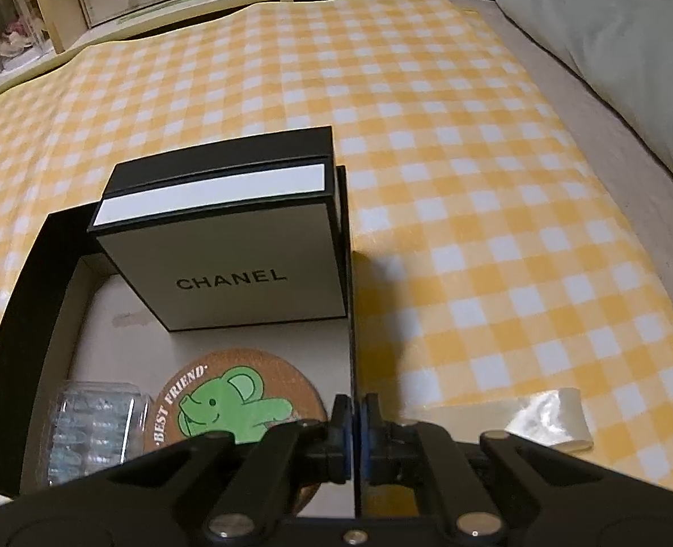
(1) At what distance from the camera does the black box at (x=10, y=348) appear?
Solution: 18.0 centimeters
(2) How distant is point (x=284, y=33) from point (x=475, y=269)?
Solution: 35.3 centimeters
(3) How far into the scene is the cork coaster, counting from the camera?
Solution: 19.6 centimeters
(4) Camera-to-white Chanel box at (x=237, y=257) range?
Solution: 18.1 centimeters
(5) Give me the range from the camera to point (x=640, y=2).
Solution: 28.5 centimeters
